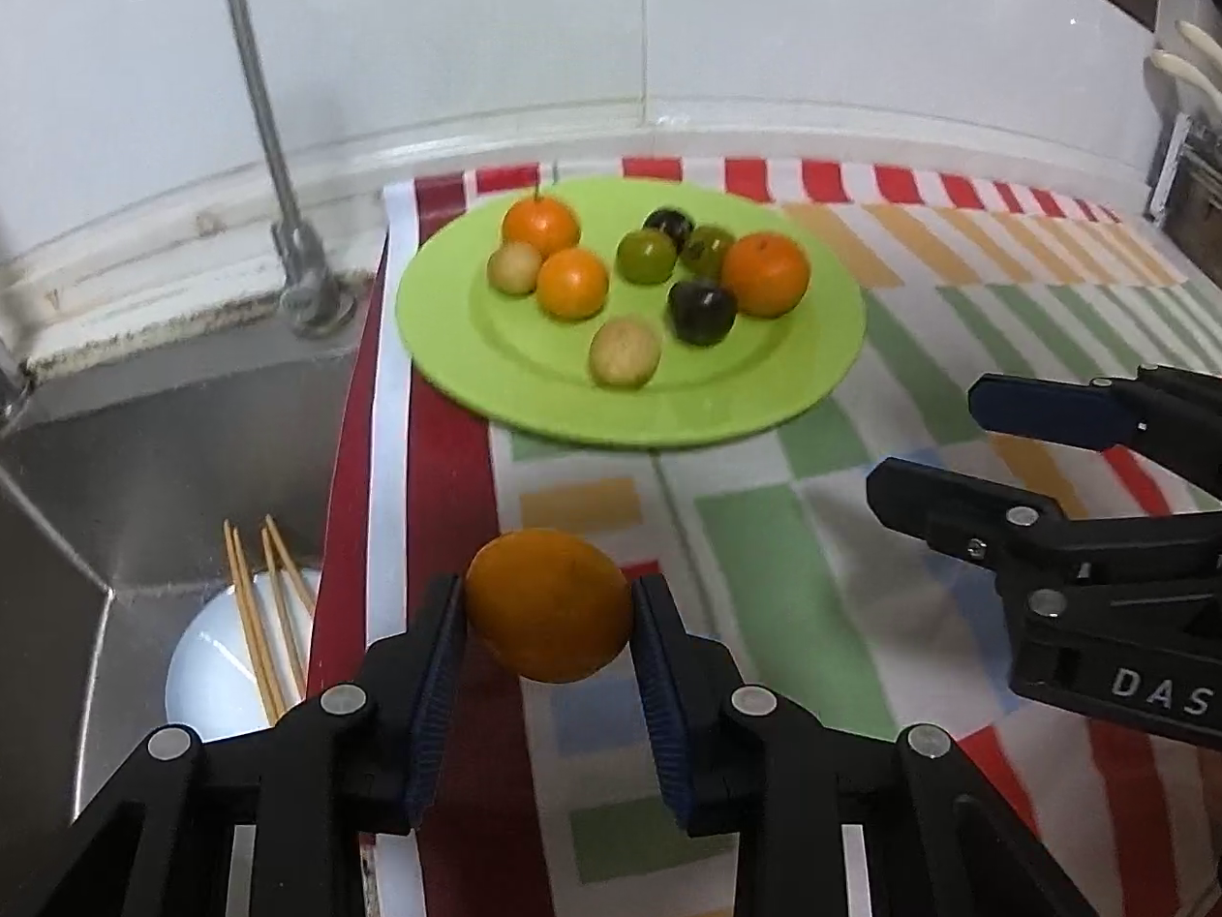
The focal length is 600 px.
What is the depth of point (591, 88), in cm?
33.8
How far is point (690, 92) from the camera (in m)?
0.35
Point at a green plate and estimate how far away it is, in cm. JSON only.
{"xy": [497, 355], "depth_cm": 24.2}
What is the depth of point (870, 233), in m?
0.33
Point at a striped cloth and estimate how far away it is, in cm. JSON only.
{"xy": [545, 901], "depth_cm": 11.6}
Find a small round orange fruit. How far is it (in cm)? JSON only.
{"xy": [545, 600], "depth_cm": 10.9}
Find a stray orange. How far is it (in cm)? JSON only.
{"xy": [766, 272], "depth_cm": 24.2}
